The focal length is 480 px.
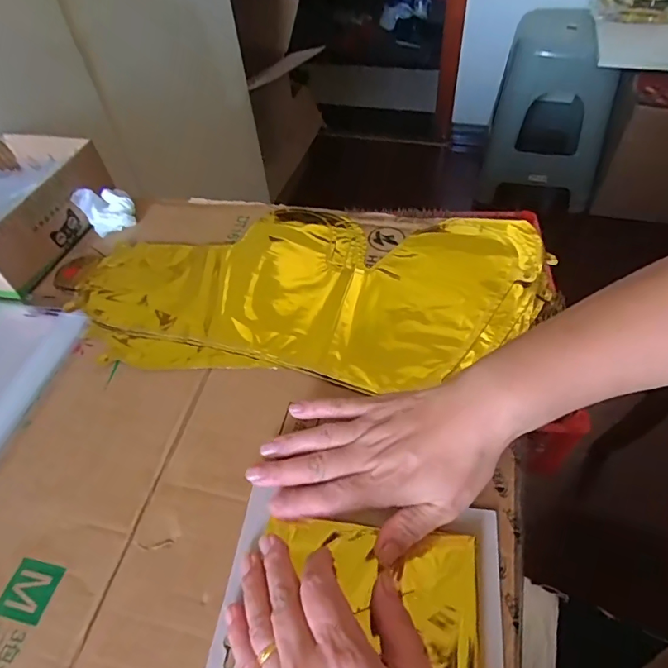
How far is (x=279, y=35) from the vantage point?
1.602m

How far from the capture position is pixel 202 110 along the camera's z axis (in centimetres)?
145.6

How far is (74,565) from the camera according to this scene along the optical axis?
314 mm

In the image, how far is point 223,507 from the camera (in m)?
0.333

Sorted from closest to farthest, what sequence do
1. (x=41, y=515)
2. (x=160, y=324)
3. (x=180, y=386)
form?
(x=41, y=515) < (x=180, y=386) < (x=160, y=324)

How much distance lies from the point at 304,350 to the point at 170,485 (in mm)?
146

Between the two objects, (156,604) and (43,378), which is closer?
(156,604)

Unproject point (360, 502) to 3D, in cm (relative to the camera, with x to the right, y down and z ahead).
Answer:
(1.7, 10.7, 30.7)

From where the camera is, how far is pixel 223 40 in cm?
123.7

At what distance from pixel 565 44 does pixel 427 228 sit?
1.474 m

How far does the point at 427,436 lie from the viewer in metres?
0.304

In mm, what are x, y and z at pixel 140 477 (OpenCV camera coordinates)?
(-139, 103, 347)

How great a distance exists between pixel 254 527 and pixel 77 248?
380 mm

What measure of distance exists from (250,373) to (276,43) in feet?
5.278

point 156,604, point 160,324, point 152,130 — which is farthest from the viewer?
point 152,130

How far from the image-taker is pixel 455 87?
2188 mm

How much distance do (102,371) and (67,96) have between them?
1.362 m

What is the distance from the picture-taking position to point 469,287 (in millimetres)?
447

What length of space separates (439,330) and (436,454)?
0.149 m

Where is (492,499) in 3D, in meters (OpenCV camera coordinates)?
(0.107, 0.113, 0.328)

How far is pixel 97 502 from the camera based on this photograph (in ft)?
1.109

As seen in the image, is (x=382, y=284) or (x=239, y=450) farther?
(x=382, y=284)

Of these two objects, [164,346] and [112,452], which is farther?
[164,346]
